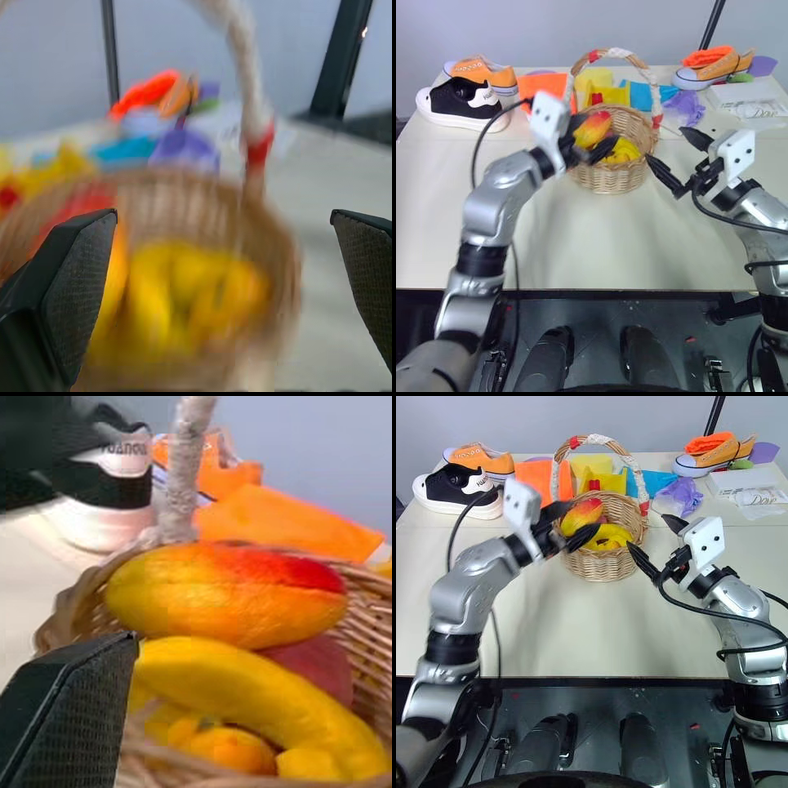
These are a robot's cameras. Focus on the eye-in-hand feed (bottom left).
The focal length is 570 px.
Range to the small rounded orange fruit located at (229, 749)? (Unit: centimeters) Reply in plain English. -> The small rounded orange fruit located at (229, 749) sits 23.3 cm from the camera.
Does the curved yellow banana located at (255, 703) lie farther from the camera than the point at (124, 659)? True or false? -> True
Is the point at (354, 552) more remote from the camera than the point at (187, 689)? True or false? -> True
